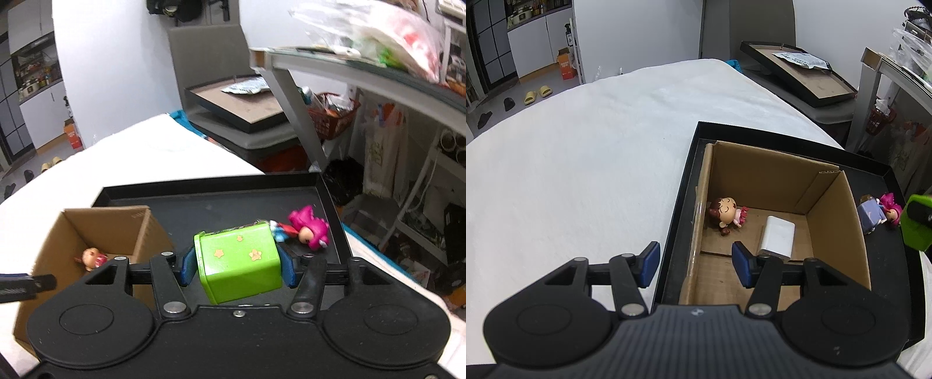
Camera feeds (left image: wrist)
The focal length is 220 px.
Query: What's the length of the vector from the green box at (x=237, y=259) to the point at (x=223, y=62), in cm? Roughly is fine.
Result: around 90 cm
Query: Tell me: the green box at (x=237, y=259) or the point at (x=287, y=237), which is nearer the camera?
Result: the green box at (x=237, y=259)
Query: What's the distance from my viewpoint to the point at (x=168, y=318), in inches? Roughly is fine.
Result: around 2 in
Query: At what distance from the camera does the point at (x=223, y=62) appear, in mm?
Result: around 791 mm
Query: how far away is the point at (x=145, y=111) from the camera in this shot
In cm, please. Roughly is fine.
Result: around 142 cm
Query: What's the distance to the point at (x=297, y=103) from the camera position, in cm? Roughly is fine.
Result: around 41 cm
